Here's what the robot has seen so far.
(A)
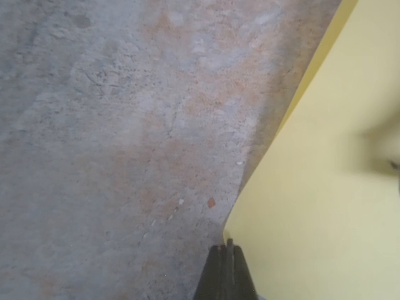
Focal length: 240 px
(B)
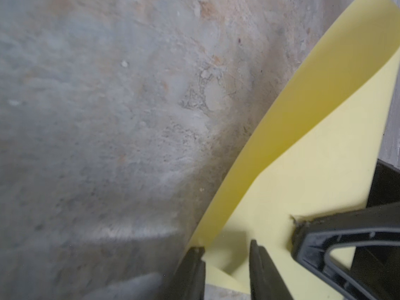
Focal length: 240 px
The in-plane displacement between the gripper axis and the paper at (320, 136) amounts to 39 mm to the right and 36 mm up.
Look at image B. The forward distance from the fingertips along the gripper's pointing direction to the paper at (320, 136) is 24 mm.
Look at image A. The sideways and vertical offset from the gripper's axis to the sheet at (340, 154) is 43 mm to the right and 35 mm up.
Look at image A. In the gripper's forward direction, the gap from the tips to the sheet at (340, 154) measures 13 mm.
